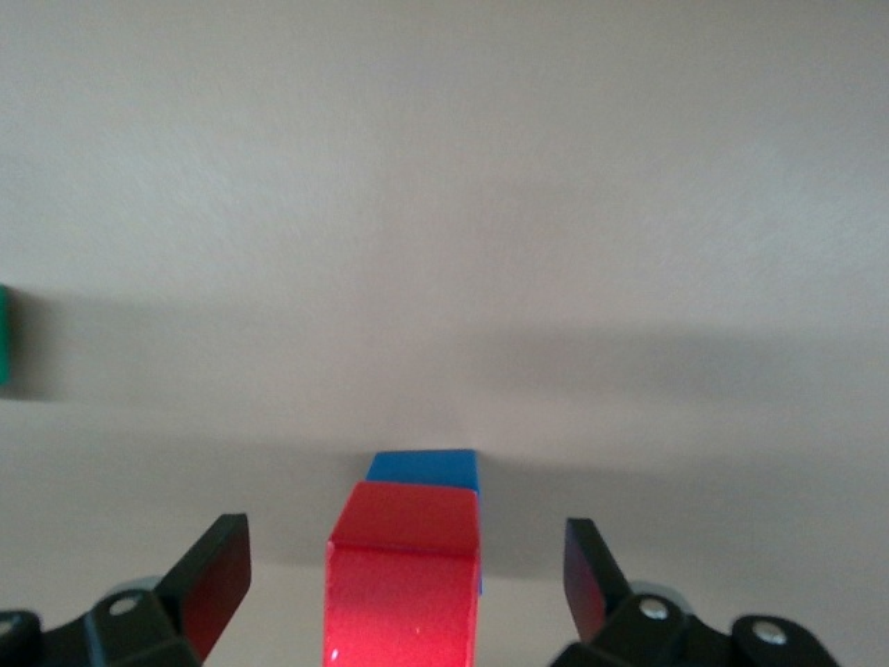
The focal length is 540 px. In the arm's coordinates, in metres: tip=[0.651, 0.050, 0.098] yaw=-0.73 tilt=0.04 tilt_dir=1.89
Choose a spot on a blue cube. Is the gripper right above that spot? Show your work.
Blue cube: pixel (424, 468)
Going straight down, the gripper lands at: (431, 437)
Gap right in the image ~ -0.002 m
Gap up in the image ~ -0.008 m
Image right, in the arm's axes = (cos(yaw), sin(yaw)) = (cos(-0.73), sin(-0.73)) = (0.745, -0.667)
Image up, in the arm's axes = (-sin(yaw), cos(yaw)) = (0.667, 0.745)
Move = gap right * image right + gap up * image up = -0.002 * (0.745, -0.667) + (-0.008) * (0.667, 0.745) = (-0.007, -0.005) m
Target = tip + move = (0.651, 0.050) + (-0.007, -0.005) = (0.644, 0.045) m
Length of the move = sqrt((-0.007)**2 + (-0.005)**2) = 0.009 m
Lined up (within 0.02 m)? 0.009 < 0.02, so yes
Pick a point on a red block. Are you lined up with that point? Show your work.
Red block: pixel (403, 591)
Going straight down, the gripper lands at: (431, 437)
Gap right in the image ~ -0.004 m
Gap up in the image ~ -0.025 m
Image right, in the arm's axes = (cos(yaw), sin(yaw)) = (cos(-0.73), sin(-0.73)) = (0.745, -0.667)
Image up, in the arm's axes = (-sin(yaw), cos(yaw)) = (0.667, 0.745)
Move = gap right * image right + gap up * image up = -0.004 * (0.745, -0.667) + (-0.025) * (0.667, 0.745) = (-0.020, -0.016) m
Target = tip + move = (0.651, 0.050) + (-0.020, -0.016) = (0.631, 0.034) m
Length of the move = sqrt((-0.020)**2 + (-0.016)**2) = 0.026 m
Lined up (within 0.02 m)? 0.026 >= 0.02, so no
